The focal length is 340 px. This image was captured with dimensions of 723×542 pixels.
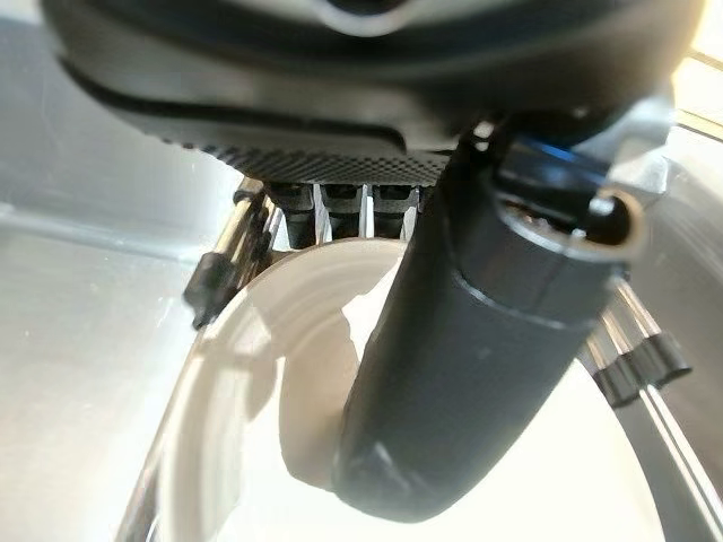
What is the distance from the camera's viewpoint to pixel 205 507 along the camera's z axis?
0.327ft

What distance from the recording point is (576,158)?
4.9 cm

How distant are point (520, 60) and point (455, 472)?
0.232ft

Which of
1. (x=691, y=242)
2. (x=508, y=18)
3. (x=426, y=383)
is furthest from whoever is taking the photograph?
(x=691, y=242)

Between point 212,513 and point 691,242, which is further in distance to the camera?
point 691,242

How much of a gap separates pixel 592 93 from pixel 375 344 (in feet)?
0.174

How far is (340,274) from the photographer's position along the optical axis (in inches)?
5.16

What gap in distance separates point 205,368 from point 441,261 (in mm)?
89

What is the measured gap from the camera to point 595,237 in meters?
0.050

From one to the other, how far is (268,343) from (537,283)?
0.338 ft

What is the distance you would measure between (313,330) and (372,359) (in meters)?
0.069

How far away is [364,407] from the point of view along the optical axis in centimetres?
7.2

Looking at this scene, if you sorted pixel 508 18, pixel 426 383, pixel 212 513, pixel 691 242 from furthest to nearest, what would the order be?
pixel 691 242 > pixel 212 513 > pixel 426 383 > pixel 508 18

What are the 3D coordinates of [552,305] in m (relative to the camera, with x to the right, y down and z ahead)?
(0.025, 0.003, 0.049)

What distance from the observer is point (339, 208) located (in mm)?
131

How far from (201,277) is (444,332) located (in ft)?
0.267

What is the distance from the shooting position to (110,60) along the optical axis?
4.5 cm

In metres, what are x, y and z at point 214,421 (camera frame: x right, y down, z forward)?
(-0.053, 0.044, 0.110)

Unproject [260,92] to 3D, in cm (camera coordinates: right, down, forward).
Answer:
(-1.7, -2.8, 4.9)

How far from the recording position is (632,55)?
1.61 inches

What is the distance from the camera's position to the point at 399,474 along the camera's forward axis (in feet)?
0.237

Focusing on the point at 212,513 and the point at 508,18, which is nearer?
the point at 508,18

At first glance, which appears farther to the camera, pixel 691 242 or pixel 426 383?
pixel 691 242
